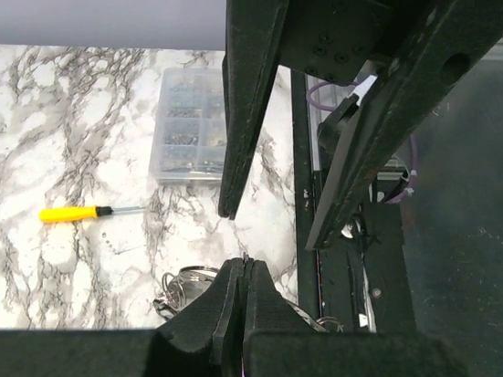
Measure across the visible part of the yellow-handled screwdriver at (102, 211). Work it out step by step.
Real span ~ 14.1 cm
Opposite edges: (39, 216), (143, 208)
Apparent span = sqrt((143 - 39)**2 + (216 - 208)**2) = 104 px
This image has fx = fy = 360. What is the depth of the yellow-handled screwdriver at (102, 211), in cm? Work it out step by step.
Depth = focal length * real span / apparent span = 360 * 14.1 / 104 = 48.8 cm
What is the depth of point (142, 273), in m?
0.48
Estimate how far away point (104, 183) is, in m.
0.54
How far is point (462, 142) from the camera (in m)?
0.59
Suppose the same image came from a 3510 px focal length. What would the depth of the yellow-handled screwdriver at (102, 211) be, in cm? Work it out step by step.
Depth = focal length * real span / apparent span = 3510 * 14.1 / 104 = 475.9 cm
